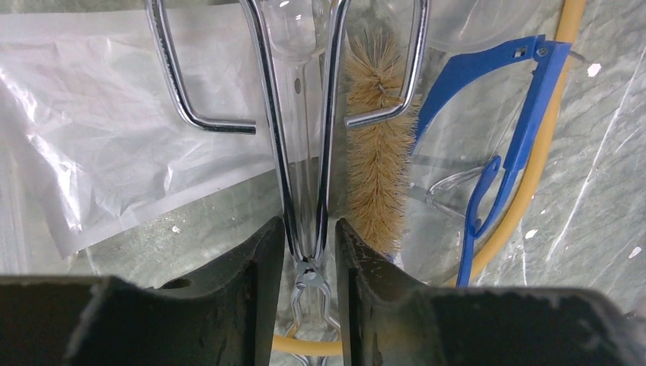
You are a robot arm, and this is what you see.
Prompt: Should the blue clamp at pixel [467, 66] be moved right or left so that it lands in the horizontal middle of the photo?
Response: left

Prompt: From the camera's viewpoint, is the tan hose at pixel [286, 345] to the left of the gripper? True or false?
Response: true

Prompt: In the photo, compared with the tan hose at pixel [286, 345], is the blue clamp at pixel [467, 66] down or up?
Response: up

